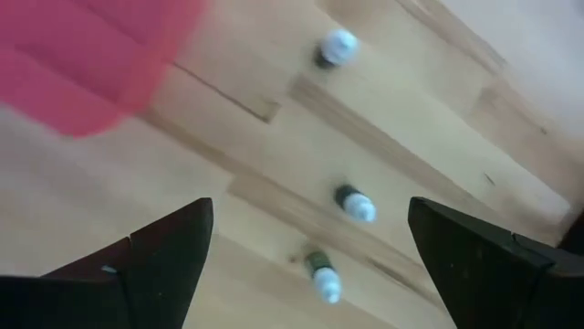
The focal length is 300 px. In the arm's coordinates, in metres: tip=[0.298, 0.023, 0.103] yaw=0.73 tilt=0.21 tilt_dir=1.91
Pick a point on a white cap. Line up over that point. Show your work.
White cap: pixel (327, 279)
Going straight down, the gripper lands at: (292, 165)
Gap right in the picture ~ 0.022 m
Gap up in the picture ~ -0.075 m
Picture right, in the arm's axes = (cos(yaw), sin(yaw)) = (cos(0.73), sin(0.73)) = (0.745, 0.667)
Picture up, in the arm's axes = (-sin(yaw), cos(yaw)) = (-0.667, 0.745)
Move = gap right * picture right + gap up * picture up = 0.022 * (0.745, 0.667) + (-0.075) * (-0.667, 0.745) = (0.066, -0.041) m
New position = tip + move = (0.298, 0.023) + (0.066, -0.041) = (0.364, -0.018) m
Length of the move = sqrt(0.066**2 + (-0.041)**2) = 0.078 m
Lined up before the move (within 0.02 m)? 0.078 >= 0.02, so no
